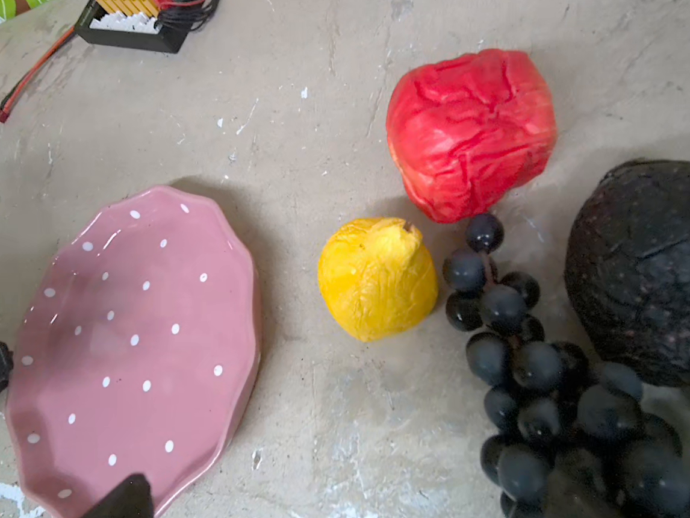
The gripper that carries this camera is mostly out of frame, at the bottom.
Tell me the horizontal and vertical moves to align the end effector with the crinkled yellow toy pear near (375, 266). (in cm) Positive means left and up. -> [-1.3, 1.0]
If you want to line up with the pink polka-dot fruit bowl near (138, 339), is it a left or a right move? -> left
how far till the fingertips are even with the crinkled yellow toy pear near (375, 266)
(in cm) -> 9.5
How far is it, along the gripper's heading, from the fingertips to the pink polka-dot fruit bowl near (138, 339) in cm? -> 15.5
